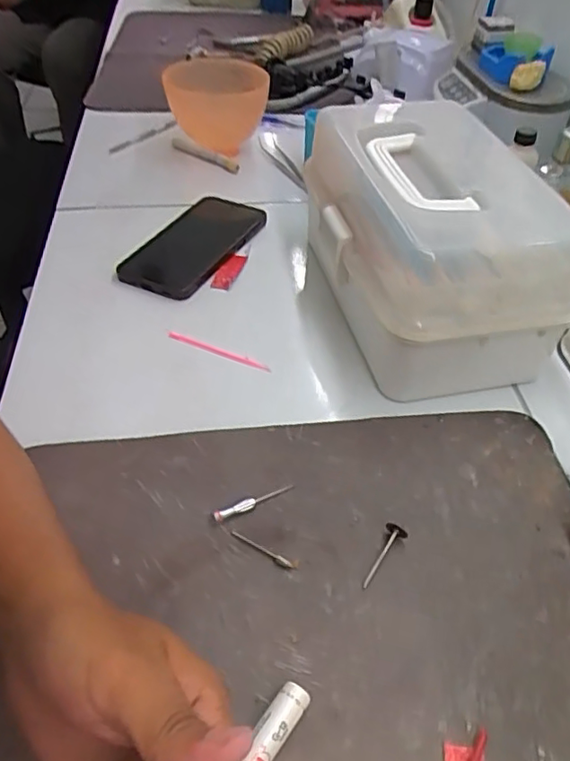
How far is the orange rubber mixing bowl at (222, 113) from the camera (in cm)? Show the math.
Edges: (161, 83), (269, 83)
Physical size ≈ 13.3 cm
Size in pixels = 269 − 161 = 108 px
Focal length ≈ 570 px
Distance from the camera = focal length × physical size / size in pixels = 570 × 13.3 / 108 = 70.2 cm
